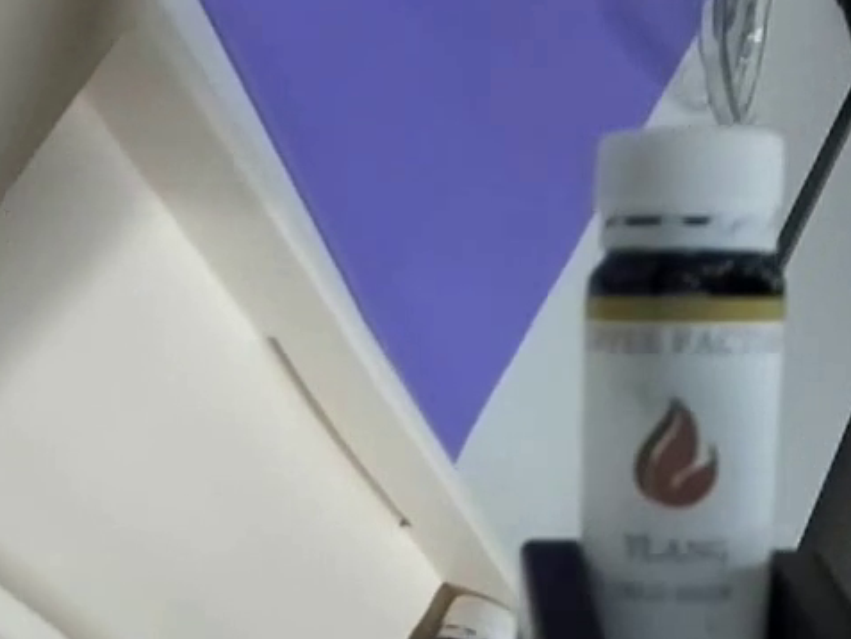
Whats the length of the white cap
(A) 4.7 cm
(B) 2.2 cm
-> B
What width must the gripper clear to close on the white cap?
-> 1.4 cm
Estimate the distance between the camera and the white cap.
(A) 87.4 cm
(B) 48.7 cm
(C) 27.1 cm
(D) 15.1 cm
-> D
What distance is there between the white cap @ (691, 190) and the divider @ (6, 620)?
(A) 6.9 cm
(B) 4.7 cm
(C) 15.2 cm
(D) 10.2 cm
-> C
Tell me how far into the scene the labelled bottle sits, measured from the camera.
(A) 31.0 cm
(B) 15.4 cm
-> B
